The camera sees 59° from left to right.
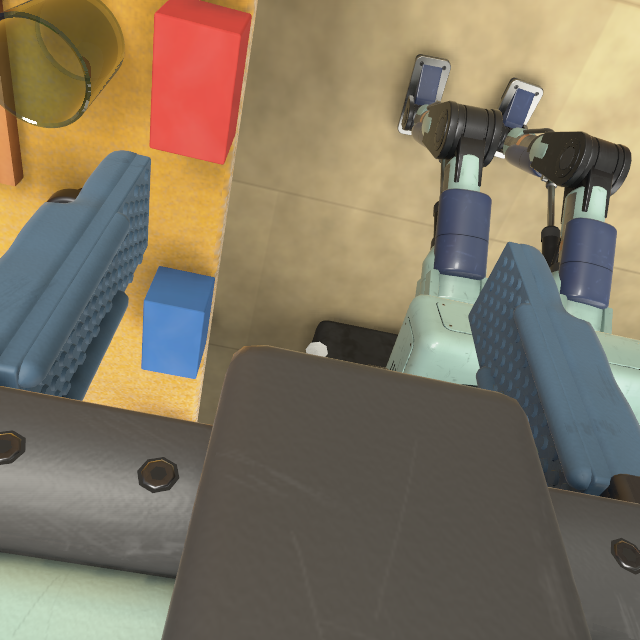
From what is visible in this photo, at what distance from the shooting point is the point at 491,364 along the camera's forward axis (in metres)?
0.147

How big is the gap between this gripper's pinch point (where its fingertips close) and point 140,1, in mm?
383

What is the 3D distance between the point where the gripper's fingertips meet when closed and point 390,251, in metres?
1.322

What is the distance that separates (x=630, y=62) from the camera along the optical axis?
3.737ft

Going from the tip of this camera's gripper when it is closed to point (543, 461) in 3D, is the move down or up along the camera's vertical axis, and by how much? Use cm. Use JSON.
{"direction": "down", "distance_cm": 4.9}

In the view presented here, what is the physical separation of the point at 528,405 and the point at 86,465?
9.3cm

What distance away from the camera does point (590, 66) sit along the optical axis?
1.147m

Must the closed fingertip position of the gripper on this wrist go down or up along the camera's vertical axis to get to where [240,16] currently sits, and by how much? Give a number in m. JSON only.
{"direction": "up", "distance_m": 0.205}

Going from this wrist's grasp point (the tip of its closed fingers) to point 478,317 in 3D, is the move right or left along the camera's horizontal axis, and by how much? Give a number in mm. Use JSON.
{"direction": "right", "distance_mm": 44}

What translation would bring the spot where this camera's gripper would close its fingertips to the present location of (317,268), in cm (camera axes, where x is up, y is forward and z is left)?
(11.5, 134.5, 0.8)

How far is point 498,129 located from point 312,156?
1.887 feet

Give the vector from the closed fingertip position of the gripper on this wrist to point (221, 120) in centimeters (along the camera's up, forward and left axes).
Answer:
(13.0, 27.6, 7.6)

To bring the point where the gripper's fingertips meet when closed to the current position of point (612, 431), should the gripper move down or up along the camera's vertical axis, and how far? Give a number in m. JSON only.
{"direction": "down", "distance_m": 0.042}

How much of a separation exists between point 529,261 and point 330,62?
3.734 ft

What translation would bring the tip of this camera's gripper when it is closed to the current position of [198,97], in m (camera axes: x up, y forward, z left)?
(0.144, 0.265, 0.091)

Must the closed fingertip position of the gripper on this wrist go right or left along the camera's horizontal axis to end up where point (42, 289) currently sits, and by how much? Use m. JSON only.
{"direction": "left", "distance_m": 0.049}

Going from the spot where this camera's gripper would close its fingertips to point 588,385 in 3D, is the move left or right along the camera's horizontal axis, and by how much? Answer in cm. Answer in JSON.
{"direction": "right", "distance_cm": 5.2}

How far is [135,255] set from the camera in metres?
0.148

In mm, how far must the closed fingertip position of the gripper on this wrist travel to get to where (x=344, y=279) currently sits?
1369

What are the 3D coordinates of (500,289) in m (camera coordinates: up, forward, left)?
(0.008, 0.151, -0.048)
